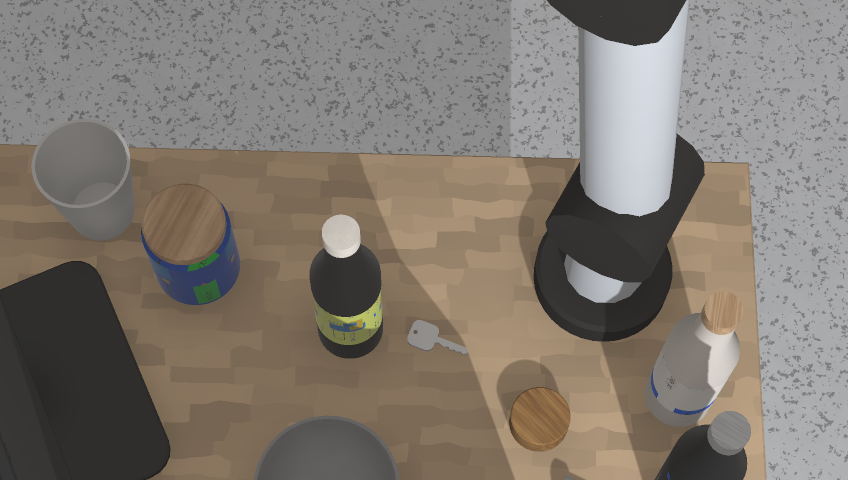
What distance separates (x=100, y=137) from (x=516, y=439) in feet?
1.512

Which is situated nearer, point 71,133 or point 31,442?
point 31,442

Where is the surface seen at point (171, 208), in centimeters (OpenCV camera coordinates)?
(-21.9, -2.7, 141.3)

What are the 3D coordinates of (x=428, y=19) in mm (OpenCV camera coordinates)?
(7, -354, 2621)

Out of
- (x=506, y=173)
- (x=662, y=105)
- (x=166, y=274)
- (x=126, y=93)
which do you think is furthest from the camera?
(x=126, y=93)

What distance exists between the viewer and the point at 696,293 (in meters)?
1.509

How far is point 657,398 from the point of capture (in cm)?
142.7

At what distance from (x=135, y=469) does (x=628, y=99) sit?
58.3 cm

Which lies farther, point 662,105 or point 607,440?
point 607,440

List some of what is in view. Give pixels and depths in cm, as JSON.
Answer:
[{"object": "jar", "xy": [190, 244], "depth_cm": 140.1}]

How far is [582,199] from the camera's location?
1.295 meters

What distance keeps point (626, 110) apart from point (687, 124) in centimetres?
145.0

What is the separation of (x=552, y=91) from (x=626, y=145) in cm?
140.5

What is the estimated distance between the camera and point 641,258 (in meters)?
1.292

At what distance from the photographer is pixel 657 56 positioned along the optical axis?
1075 millimetres

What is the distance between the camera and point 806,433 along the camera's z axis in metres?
2.371

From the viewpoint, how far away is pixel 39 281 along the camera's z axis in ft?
4.910

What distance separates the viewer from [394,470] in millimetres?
1392
